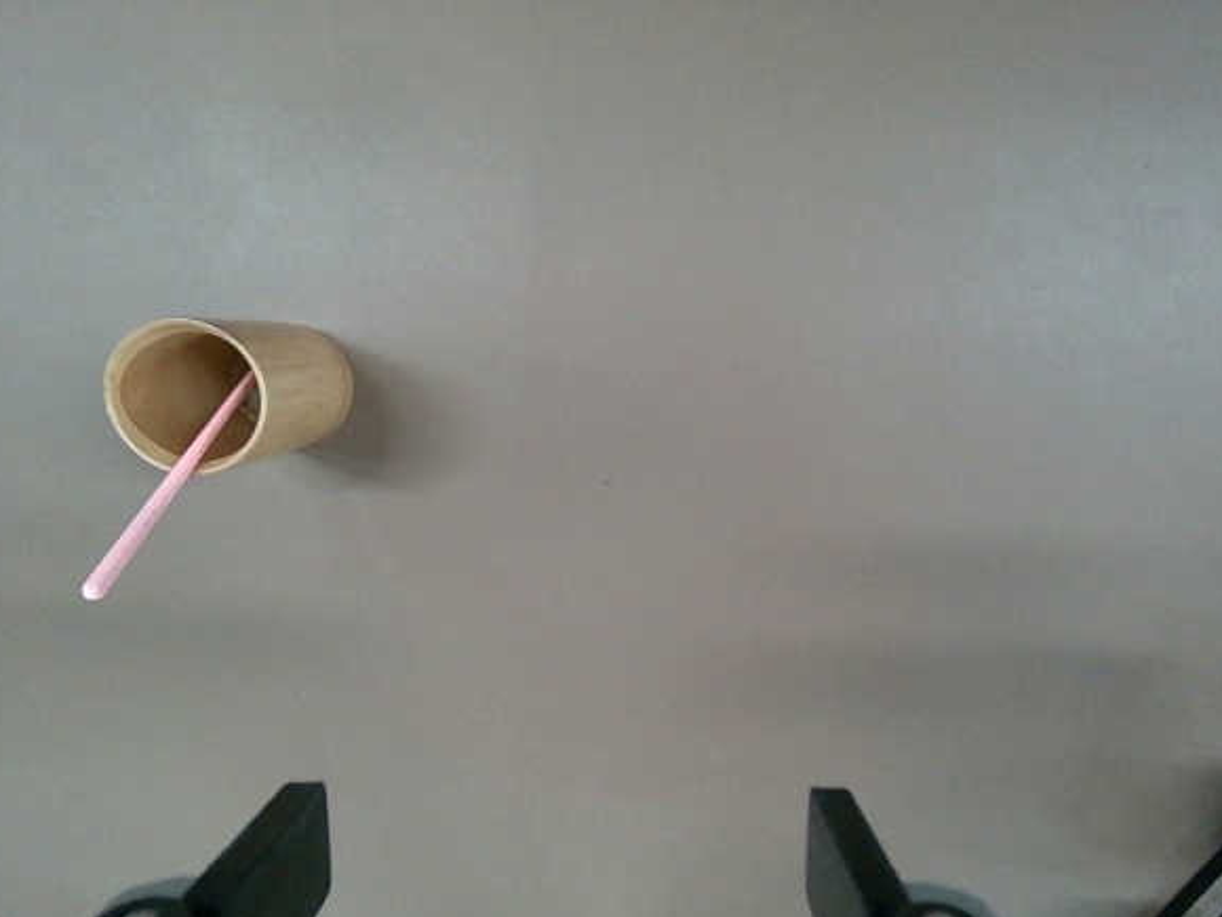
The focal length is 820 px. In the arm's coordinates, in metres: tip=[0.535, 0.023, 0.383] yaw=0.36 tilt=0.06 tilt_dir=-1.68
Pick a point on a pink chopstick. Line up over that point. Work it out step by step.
Pink chopstick: at (108, 570)
Spot straight below the gripper: (624, 501)
Gap right in the picture ≈ -0.221 m
Gap up in the picture ≈ 0.004 m
Picture right, in the arm's axes = (cos(yaw), sin(yaw)) = (cos(0.36), sin(0.36)) = (0.936, 0.352)
Picture up, in the arm's axes = (-sin(yaw), cos(yaw)) = (-0.352, 0.936)
Move = gap right × picture right + gap up × picture up = -0.221 × (0.936, 0.352) + 0.004 × (-0.352, 0.936) = (-0.208, -0.074) m
Goal = tip + move = (0.535, 0.023) + (-0.208, -0.074) = (0.327, -0.051) m
Length of the move = √((-0.208)² + (-0.074)²) = 0.221 m
Lined up already (within 0.02 m)? 0.221 ≥ 0.02, so no
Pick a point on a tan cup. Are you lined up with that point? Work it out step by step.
Tan cup: at (173, 369)
Spot straight below the gripper: (624, 501)
Gap right in the picture ≈ -0.249 m
Gap up in the picture ≈ 0.091 m
Picture right, in the arm's axes = (cos(yaw), sin(yaw)) = (cos(0.36), sin(0.36)) = (0.936, 0.352)
Picture up, in the arm's axes = (-sin(yaw), cos(yaw)) = (-0.352, 0.936)
Move = gap right × picture right + gap up × picture up = -0.249 × (0.936, 0.352) + 0.091 × (-0.352, 0.936) = (-0.265, -0.002) m
Goal = tip + move = (0.535, 0.023) + (-0.265, -0.002) = (0.270, 0.021) m
Length of the move = √((-0.265)² + (-0.002)²) = 0.265 m
Lined up (within 0.02 m)? 0.265 ≥ 0.02, so no
